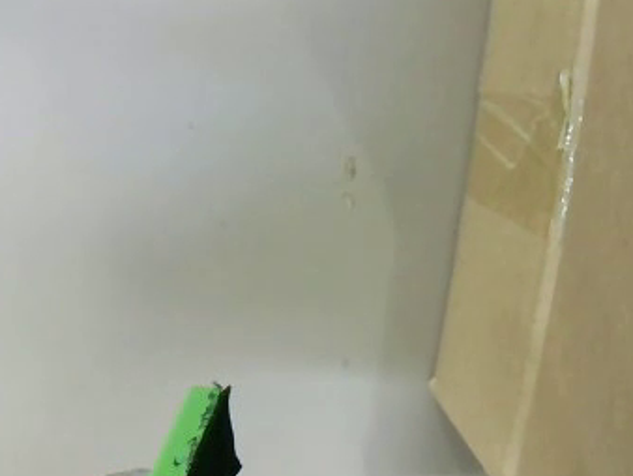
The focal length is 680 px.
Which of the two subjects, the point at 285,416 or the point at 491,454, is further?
the point at 285,416

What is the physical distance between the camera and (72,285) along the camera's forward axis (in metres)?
0.30

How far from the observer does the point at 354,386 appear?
1.051 ft

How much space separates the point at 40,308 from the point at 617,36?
0.26 meters

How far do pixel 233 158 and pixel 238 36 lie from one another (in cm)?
5.3

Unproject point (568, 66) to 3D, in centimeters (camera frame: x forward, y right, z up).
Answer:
(20.1, 7.9, 5.5)

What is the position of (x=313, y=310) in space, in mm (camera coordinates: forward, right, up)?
(311, -1, -33)

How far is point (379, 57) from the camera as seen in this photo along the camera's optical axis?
0.29 metres

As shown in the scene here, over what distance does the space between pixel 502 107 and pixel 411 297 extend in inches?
3.93

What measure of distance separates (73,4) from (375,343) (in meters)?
0.21

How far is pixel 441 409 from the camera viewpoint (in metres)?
0.33

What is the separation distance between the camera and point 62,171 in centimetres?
28.8

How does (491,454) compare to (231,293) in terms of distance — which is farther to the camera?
(231,293)

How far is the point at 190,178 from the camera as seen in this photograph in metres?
0.29

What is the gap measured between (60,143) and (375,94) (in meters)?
0.14

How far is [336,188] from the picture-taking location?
0.30m

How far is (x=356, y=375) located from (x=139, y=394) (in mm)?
104

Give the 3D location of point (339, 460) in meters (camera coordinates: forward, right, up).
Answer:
(0.326, 0.011, -0.110)

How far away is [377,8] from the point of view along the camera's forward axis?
290 millimetres

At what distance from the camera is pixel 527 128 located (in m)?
0.23
